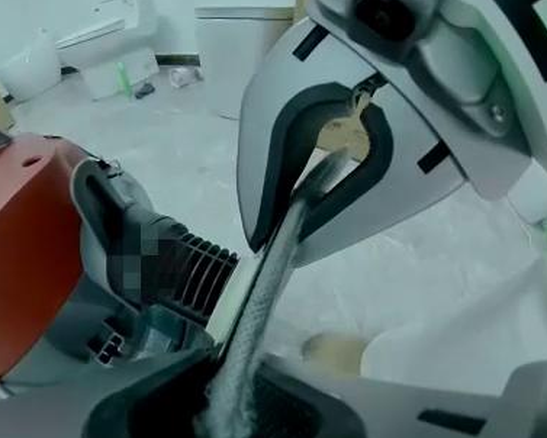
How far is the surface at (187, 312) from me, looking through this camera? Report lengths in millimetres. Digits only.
92

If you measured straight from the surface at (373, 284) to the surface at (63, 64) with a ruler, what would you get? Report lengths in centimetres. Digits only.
320.7

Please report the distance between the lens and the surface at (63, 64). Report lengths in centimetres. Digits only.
143.5

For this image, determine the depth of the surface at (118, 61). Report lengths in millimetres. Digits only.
1044

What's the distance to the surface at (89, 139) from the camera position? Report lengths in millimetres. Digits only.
793

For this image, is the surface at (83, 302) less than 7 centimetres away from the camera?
No.

